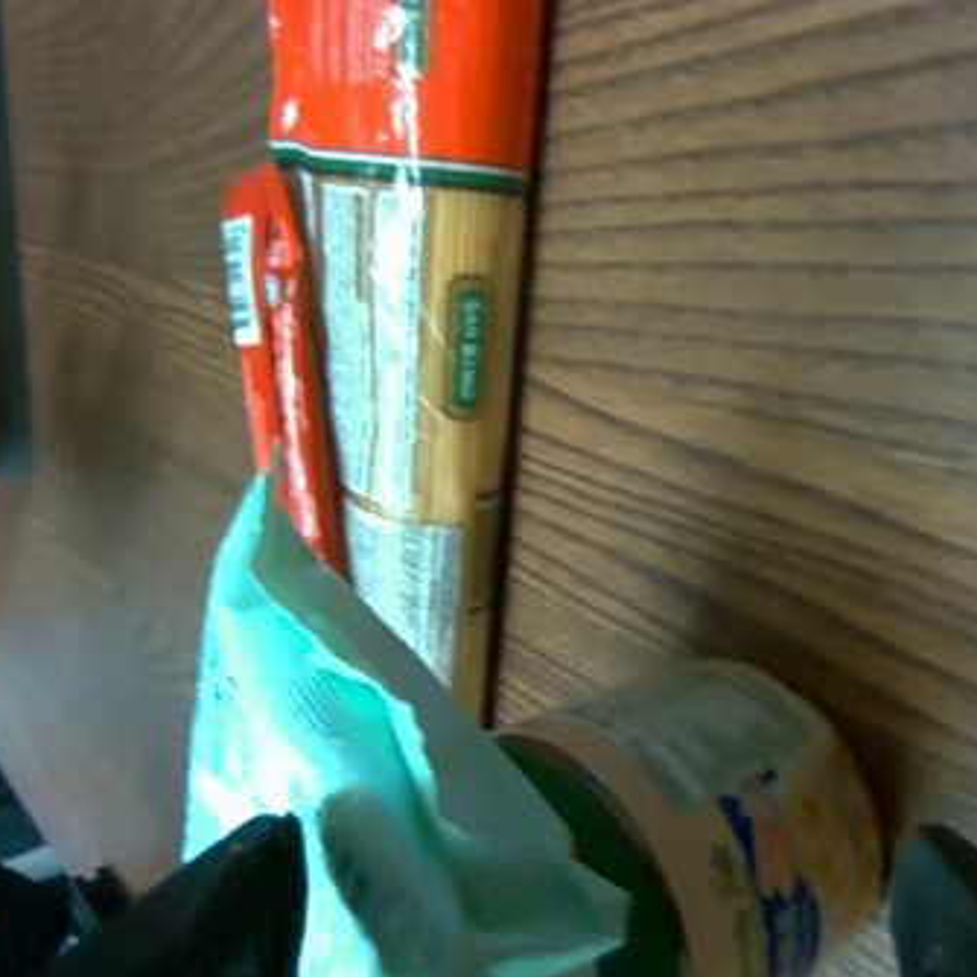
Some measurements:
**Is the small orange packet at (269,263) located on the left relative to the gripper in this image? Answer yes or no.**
yes

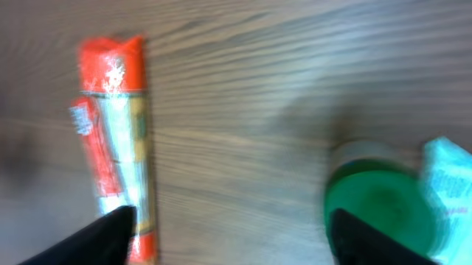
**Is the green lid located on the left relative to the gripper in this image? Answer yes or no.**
no

